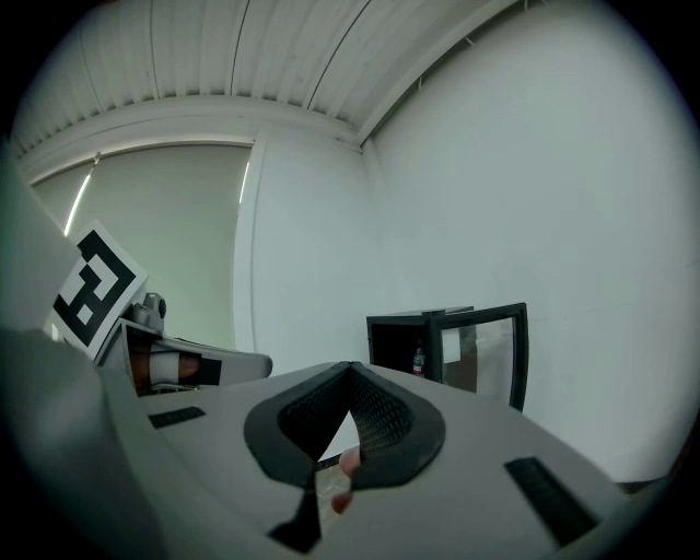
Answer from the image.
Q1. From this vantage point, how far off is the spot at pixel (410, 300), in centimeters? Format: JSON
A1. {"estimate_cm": 106.1}

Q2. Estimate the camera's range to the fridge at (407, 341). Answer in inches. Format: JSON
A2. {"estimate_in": 33.5}

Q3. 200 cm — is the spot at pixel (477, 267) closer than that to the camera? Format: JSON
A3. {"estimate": true}

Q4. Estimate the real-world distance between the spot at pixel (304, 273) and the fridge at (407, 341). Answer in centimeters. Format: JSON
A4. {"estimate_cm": 70.9}

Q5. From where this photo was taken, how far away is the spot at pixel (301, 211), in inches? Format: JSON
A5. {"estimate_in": 40.5}

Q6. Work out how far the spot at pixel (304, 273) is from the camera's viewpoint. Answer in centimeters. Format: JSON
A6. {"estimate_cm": 97.0}

